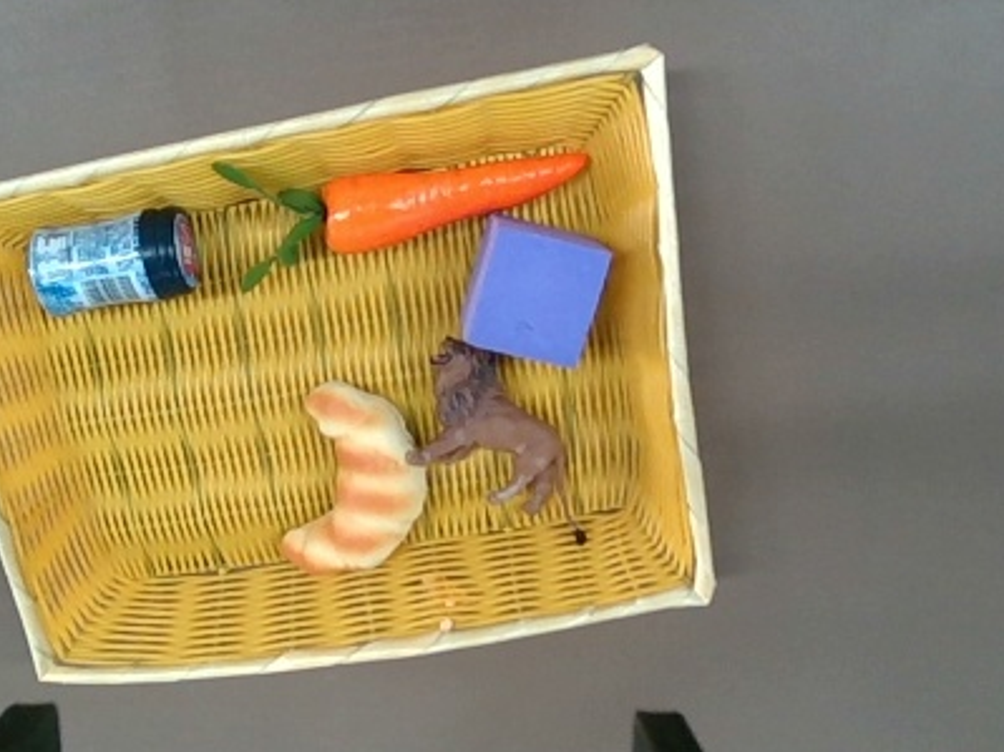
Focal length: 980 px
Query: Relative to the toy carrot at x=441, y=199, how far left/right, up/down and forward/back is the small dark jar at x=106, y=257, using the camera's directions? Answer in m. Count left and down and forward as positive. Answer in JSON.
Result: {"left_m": 0.173, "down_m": 0.030, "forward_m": -0.004}
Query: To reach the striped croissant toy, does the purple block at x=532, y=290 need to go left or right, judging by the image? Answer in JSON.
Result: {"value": "left"}
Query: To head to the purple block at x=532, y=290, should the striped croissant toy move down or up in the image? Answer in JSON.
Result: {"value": "up"}
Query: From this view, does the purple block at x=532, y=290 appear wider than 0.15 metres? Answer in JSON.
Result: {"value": false}
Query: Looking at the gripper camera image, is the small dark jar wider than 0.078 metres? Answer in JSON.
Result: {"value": false}
